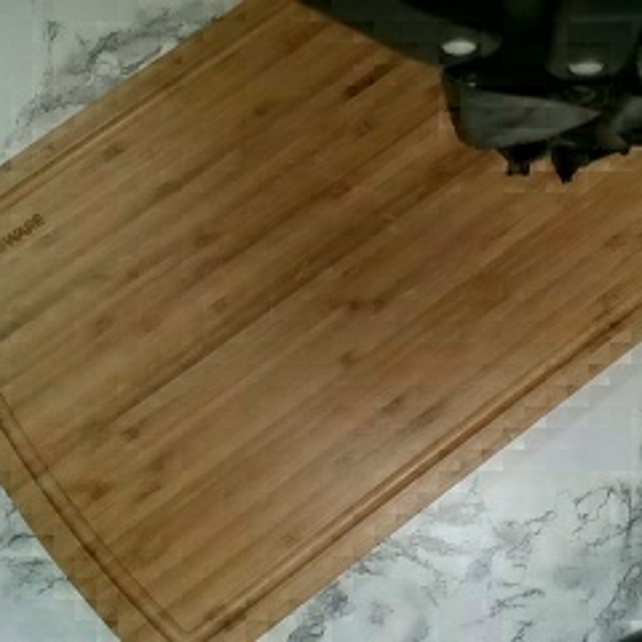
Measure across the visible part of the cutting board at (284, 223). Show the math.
Real span ≈ 29.2 cm
Edges: (161, 59), (466, 466)
Span in the image = √((466 - 161)² + (466 - 59)²) = 509 px
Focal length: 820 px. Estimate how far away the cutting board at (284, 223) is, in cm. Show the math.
Distance from the camera = focal length × real span / span in the image = 820 × 29.2 / 509 = 47.0 cm
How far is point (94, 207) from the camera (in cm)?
46.7
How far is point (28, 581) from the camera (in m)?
0.442
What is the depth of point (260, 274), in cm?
45.7
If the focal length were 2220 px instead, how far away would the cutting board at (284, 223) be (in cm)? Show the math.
Distance from the camera = focal length × real span / span in the image = 2220 × 29.2 / 509 = 127.4 cm
